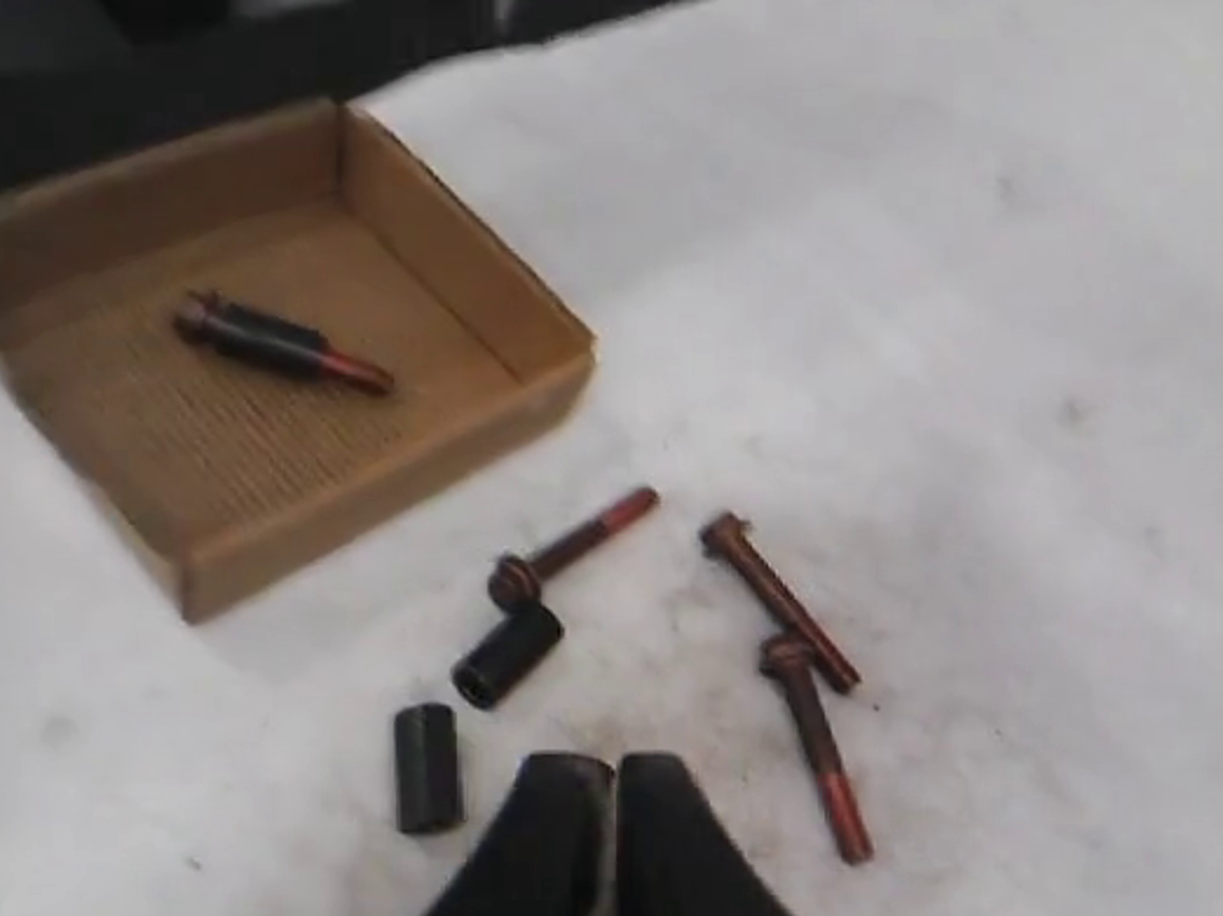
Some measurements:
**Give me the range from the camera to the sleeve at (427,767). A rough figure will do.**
It's 32 cm away.

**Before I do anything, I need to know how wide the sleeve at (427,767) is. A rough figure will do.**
The sleeve at (427,767): about 2 cm.

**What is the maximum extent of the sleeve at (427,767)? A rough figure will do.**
Around 4 cm long.

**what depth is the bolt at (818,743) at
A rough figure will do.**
Maybe 36 cm.

